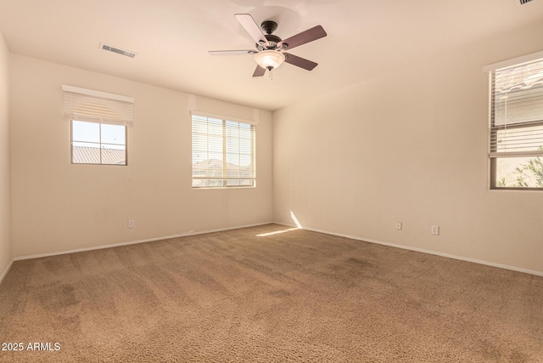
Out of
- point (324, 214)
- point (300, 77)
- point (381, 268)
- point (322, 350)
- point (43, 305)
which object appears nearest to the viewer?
point (322, 350)

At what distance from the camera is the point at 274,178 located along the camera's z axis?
6047 millimetres

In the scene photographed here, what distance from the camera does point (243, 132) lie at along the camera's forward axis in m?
5.62

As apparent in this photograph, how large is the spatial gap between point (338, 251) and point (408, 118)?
88.8 inches

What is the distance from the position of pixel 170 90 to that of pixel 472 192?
496cm

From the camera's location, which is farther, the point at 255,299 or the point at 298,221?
the point at 298,221

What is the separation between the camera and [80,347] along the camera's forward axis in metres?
1.57

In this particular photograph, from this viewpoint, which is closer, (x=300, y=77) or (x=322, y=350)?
(x=322, y=350)

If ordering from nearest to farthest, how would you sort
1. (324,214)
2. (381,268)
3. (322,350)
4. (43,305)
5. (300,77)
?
1. (322,350)
2. (43,305)
3. (381,268)
4. (300,77)
5. (324,214)

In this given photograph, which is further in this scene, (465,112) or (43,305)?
(465,112)

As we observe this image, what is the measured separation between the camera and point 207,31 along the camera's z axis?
8.97ft

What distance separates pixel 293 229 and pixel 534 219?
11.6 ft

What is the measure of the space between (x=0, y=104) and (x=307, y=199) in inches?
185

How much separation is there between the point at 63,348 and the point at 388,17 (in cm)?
382

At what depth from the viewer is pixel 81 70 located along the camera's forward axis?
3.68 metres

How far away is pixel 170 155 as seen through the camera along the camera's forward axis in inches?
179

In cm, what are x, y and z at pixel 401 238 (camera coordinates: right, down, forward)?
(201, 88, 380)

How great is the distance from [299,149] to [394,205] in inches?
89.9

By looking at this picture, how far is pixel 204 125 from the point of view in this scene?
5.00 m

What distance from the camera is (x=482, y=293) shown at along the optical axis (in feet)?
7.50

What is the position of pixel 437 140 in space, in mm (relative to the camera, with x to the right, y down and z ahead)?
(2304, -566, 3426)

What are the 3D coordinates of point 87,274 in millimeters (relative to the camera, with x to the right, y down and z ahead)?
(-2090, 1052, 2807)

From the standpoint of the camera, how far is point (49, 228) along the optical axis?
11.4 ft
